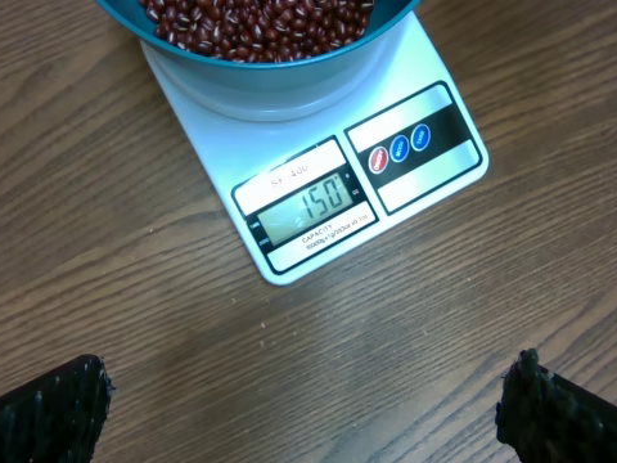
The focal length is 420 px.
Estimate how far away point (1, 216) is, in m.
0.245
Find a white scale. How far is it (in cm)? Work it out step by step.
Position in the image: (324, 175)
Edge pixels: (206, 169), (433, 48)
Apparent size = √((433 - 206)² + (169 - 48)²) = 257 px
Physical size ≈ 14.9 cm
Depth = focal length × physical size / apparent size = 420 × 14.9 / 257 = 24.4 cm
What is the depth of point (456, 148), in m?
0.245
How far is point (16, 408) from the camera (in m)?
0.067
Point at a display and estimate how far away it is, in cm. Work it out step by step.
Position in the image: (320, 199)
Edge pixels: (265, 230), (344, 188)
Apparent size = √((344 - 265)² + (230 - 188)²) = 89 px
Physical size ≈ 5.1 cm
Depth = focal length × physical size / apparent size = 420 × 5.1 / 89 = 24.1 cm
